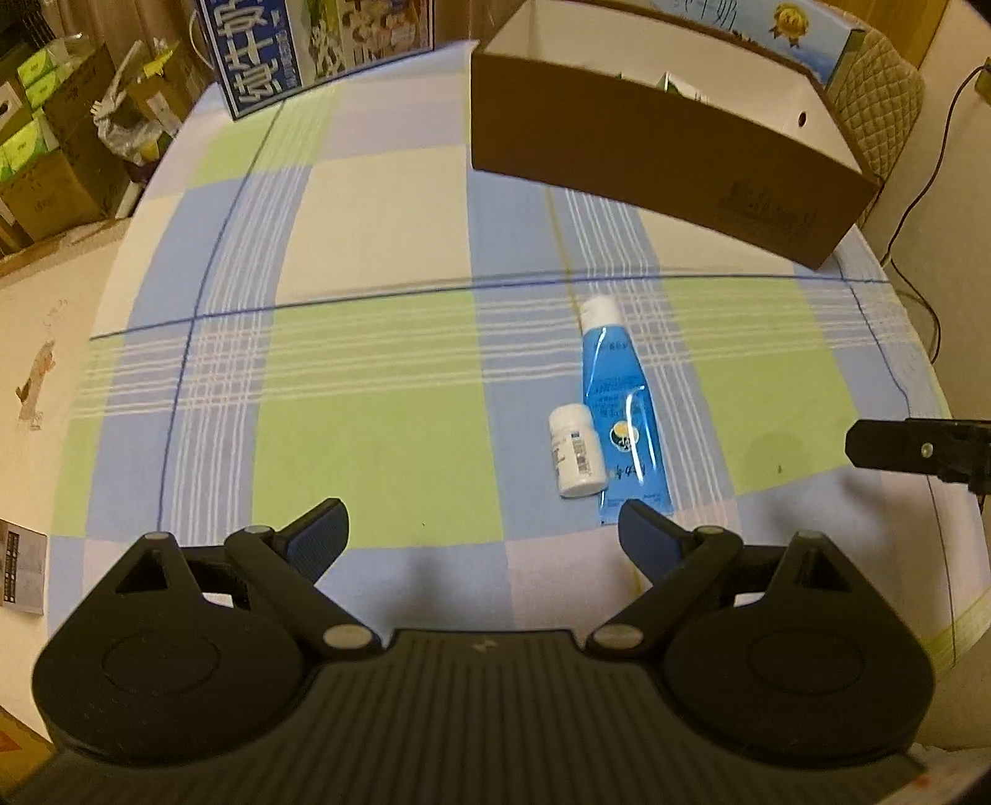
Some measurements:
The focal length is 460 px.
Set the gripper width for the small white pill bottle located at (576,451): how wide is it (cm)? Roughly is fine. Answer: 3 centimeters
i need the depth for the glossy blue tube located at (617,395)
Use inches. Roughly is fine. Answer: 11 inches
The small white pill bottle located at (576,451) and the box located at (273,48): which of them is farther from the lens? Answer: the box
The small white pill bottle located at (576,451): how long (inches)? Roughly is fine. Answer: 2 inches
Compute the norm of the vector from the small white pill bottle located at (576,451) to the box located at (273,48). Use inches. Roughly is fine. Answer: 21 inches
